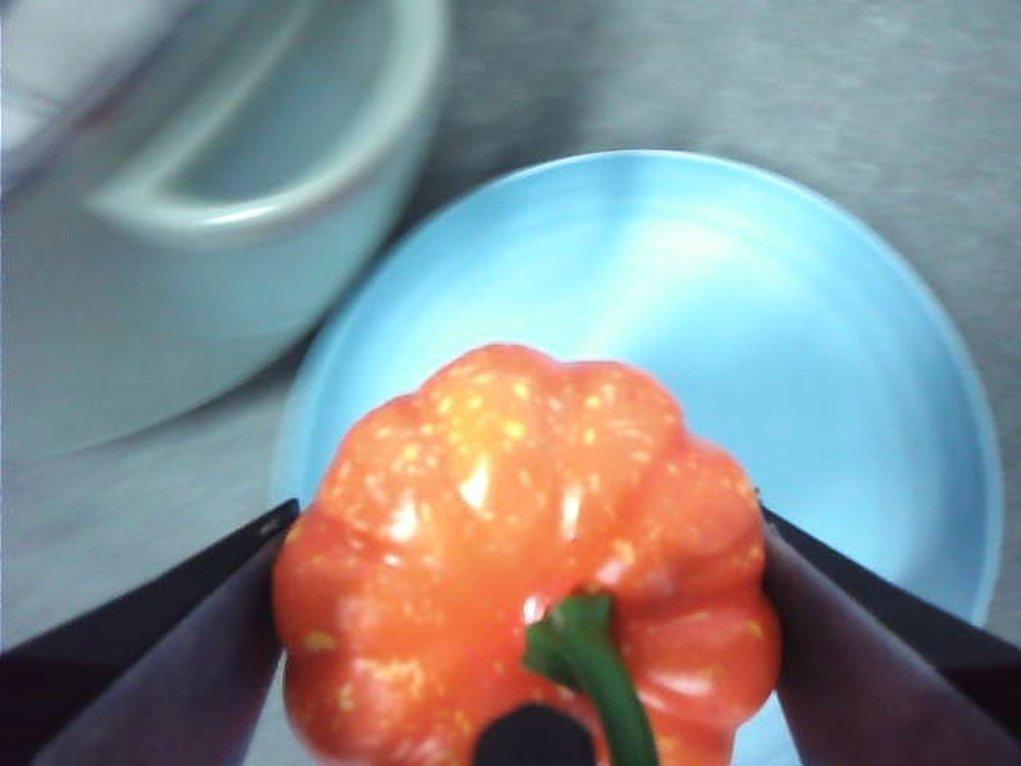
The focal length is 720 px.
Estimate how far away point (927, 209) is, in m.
0.243
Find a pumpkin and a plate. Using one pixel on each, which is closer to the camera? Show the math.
Pumpkin: at (527, 544), depth ~ 9.1 cm
Plate: at (830, 335), depth ~ 23.0 cm
Depths: 9.1 < 23.0
Closer: pumpkin
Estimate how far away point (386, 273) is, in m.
0.226
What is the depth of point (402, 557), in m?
0.093
